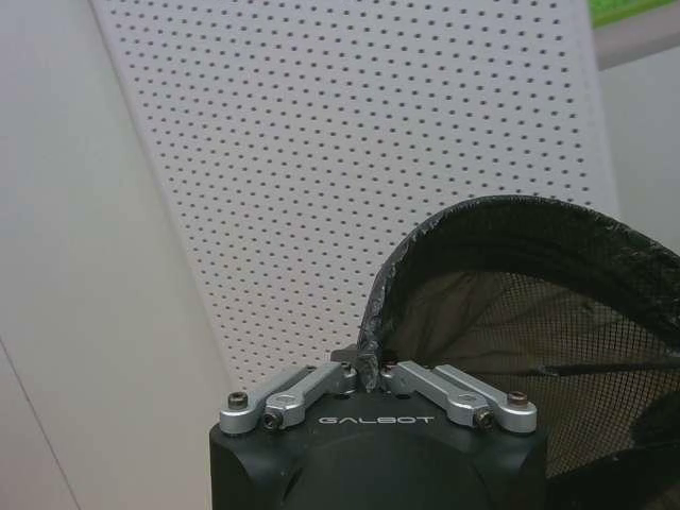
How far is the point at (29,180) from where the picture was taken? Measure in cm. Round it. The camera is separated from the point at (29,180) by 63 cm.
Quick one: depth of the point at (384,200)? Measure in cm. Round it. The camera is separated from the point at (384,200) by 50 cm.
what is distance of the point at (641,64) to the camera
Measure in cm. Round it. The camera is separated from the point at (641,64) by 87 cm.
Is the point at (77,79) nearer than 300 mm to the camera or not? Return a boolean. false
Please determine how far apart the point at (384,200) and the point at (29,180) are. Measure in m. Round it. As the crow flies, the point at (384,200) to the point at (29,180) is 0.54 m.
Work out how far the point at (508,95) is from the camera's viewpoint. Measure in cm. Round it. The depth of the point at (508,95) is 45 cm.
